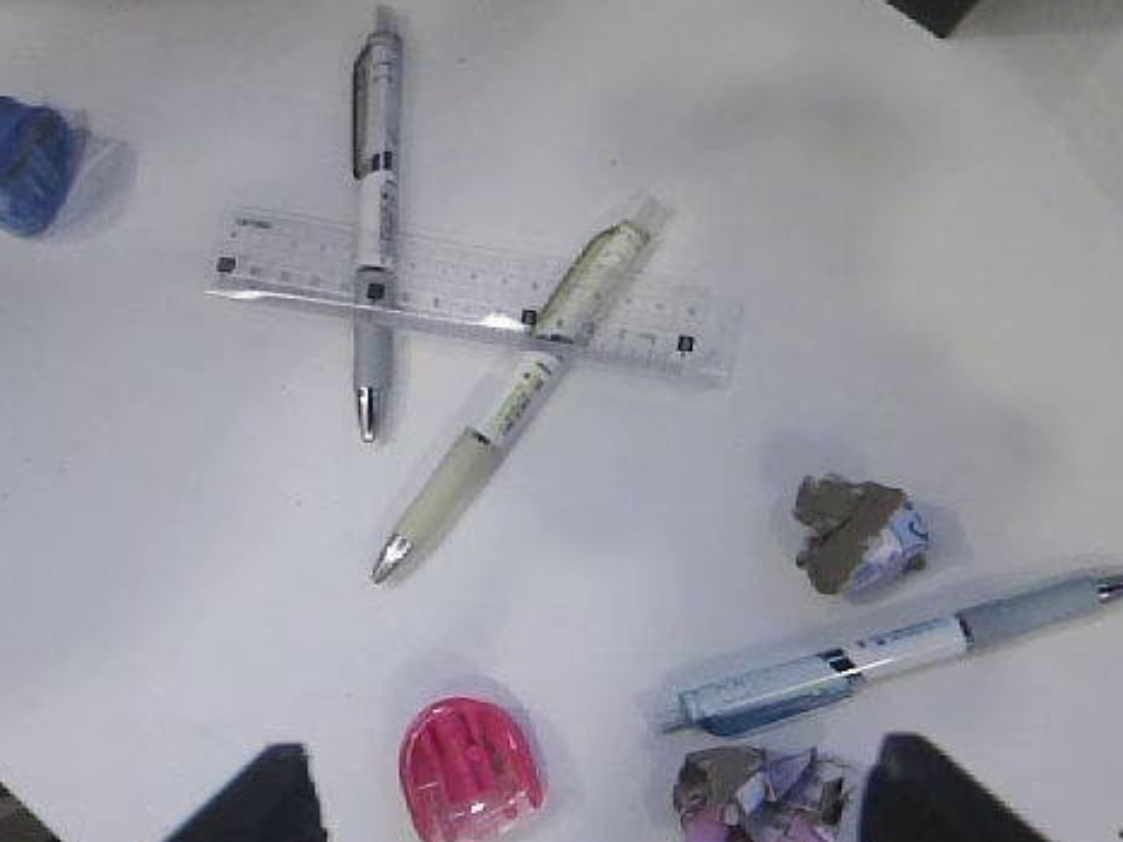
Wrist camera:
The real-world width of the pink pencil sharpener is close to 4 cm.
Relative to the camera, the pink pencil sharpener sits at a depth of 34 cm.
The distance from the camera to the crumpled paper comes out to 32 cm.
